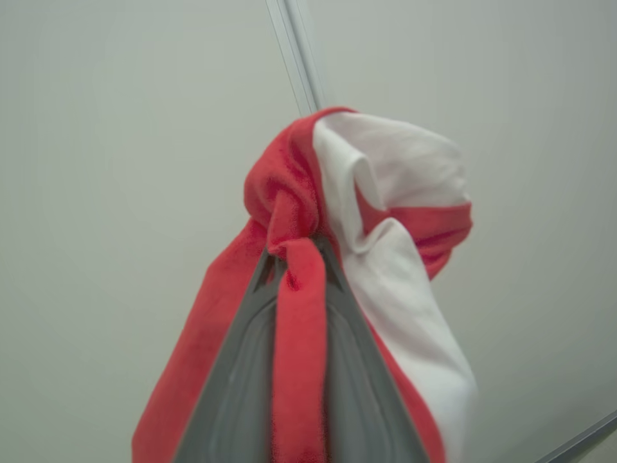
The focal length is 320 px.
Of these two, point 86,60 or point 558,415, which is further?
point 558,415

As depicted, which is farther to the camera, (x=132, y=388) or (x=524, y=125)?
(x=524, y=125)

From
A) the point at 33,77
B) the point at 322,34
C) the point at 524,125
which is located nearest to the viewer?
the point at 33,77

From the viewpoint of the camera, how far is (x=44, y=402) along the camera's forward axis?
16.43 inches

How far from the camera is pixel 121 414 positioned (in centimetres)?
44.2

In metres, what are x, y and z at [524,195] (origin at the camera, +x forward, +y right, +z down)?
(0.608, 0.425, -0.070)

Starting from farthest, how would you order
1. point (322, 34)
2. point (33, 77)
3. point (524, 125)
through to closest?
point (524, 125) → point (322, 34) → point (33, 77)

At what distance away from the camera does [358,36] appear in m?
0.516

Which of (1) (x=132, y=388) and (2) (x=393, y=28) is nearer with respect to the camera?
(1) (x=132, y=388)

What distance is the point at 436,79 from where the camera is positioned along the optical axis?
1.811ft

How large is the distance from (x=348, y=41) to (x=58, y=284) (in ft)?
1.883

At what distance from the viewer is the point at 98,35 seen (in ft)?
1.406

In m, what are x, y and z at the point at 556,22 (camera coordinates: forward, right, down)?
(0.610, 0.512, -0.432)

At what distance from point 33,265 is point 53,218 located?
0.069m

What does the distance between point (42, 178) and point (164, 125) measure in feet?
0.587

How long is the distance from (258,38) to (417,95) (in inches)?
11.28

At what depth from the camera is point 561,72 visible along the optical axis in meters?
0.618

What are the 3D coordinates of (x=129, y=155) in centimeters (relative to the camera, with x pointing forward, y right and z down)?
(44.1, -25.6, -10.8)

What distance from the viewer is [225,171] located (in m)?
0.473

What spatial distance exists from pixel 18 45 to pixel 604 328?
3.925 ft

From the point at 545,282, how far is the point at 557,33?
0.515 m

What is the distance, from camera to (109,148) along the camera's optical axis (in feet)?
1.426

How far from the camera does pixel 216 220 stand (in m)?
0.469
